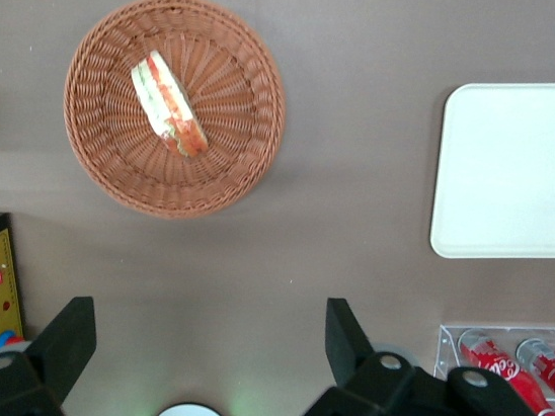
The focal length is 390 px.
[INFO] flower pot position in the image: No flower pot in this image
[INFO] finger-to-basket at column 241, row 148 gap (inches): 17
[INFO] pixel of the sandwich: column 168, row 104
